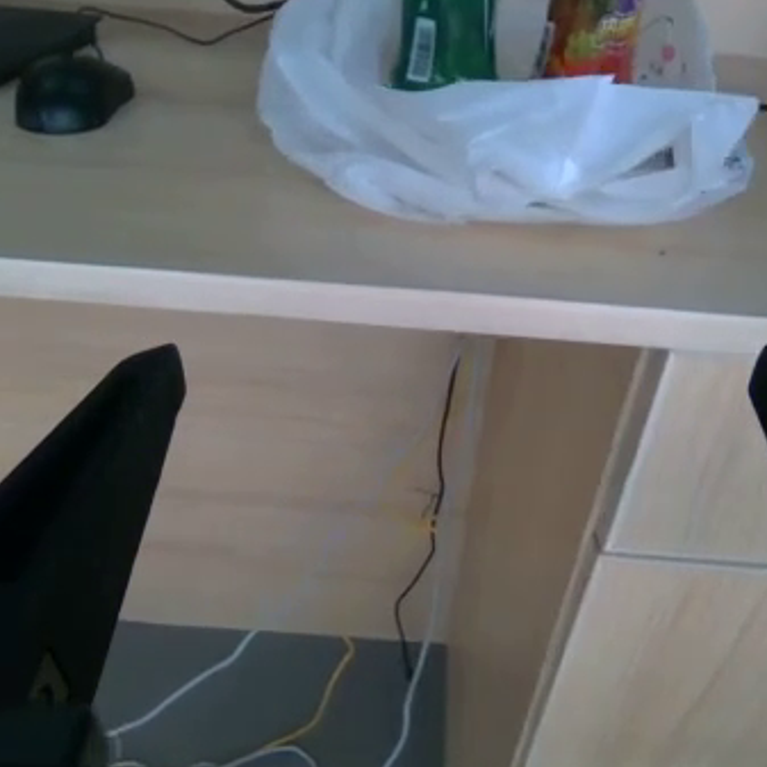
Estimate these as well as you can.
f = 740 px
### Estimate the distance between the camera and the white plastic shopping bag. Reply in plain English.
In this image, the depth of the white plastic shopping bag is roughly 280 mm.

### In three-dimensional space, how far apart are the white plastic shopping bag near [579, 149] and the green bottle near [447, 55]? Reply in plain English.
Taking depth into account, the white plastic shopping bag near [579, 149] and the green bottle near [447, 55] are 200 mm apart.

### Measure the width of the black mouse from the image. Reply in plain English.
In reality, the black mouse is 67 mm wide.

